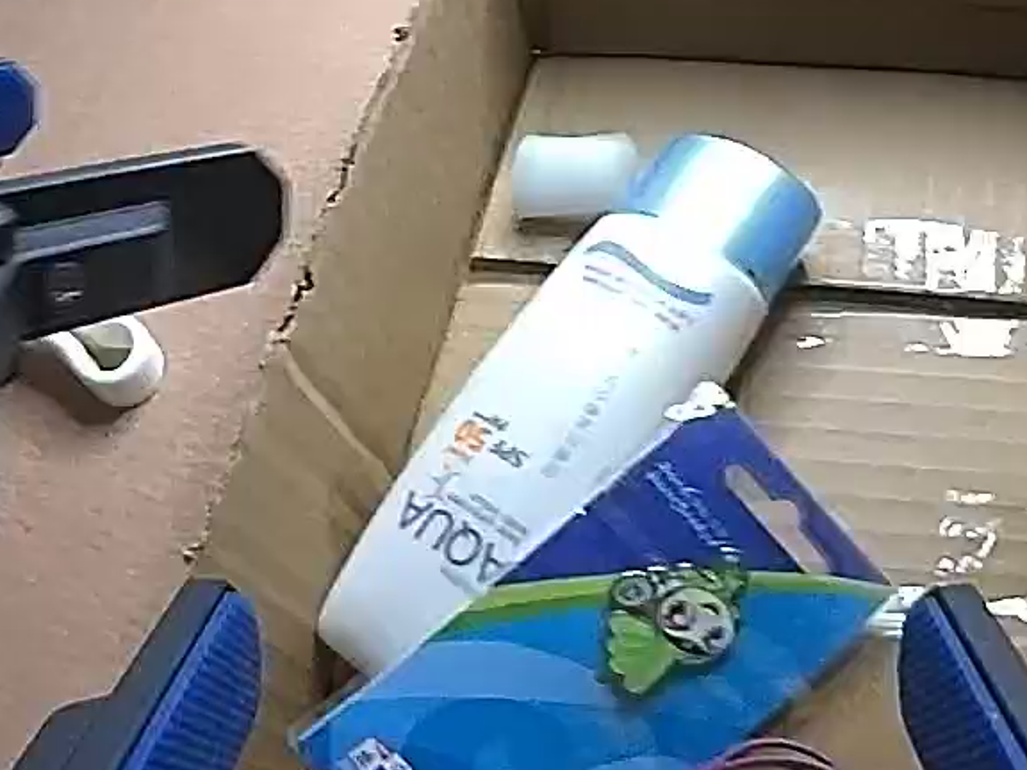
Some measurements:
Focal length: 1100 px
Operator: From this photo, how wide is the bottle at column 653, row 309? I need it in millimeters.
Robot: 39mm.
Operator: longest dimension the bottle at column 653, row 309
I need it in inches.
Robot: 5.7in.
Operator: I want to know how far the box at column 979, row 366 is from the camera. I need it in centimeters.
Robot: 24.7cm.
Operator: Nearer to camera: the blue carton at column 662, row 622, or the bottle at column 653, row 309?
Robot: The blue carton.
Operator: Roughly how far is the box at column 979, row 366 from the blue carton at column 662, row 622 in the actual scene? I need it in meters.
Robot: 0.101m.
